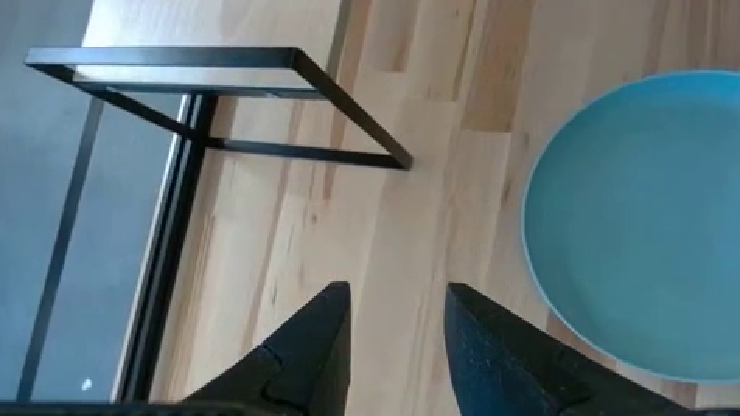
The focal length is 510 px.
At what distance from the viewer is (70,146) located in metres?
1.858

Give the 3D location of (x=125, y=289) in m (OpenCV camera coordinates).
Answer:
(-0.801, 0.267, 1.617)

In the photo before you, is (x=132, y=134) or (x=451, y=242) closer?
(x=451, y=242)

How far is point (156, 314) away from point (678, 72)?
1.465ft

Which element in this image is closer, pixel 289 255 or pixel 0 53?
pixel 289 255

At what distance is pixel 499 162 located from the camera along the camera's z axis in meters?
0.369

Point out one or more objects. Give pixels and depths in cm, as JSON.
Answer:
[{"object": "pale blue-green plate", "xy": [698, 230], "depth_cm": 31.2}]

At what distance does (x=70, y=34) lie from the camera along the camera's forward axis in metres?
1.977

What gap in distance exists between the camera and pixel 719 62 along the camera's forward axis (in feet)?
1.076

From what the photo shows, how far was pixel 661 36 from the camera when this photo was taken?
0.344 meters

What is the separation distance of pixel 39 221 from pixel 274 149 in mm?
1820

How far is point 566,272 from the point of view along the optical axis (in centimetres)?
33.3

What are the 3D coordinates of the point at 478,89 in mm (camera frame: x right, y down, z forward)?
(82, -90, 386)

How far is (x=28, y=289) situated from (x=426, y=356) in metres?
1.948

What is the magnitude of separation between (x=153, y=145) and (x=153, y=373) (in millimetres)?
1396

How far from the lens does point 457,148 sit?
1.256 ft

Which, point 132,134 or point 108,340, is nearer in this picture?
point 108,340

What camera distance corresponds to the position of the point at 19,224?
1890mm
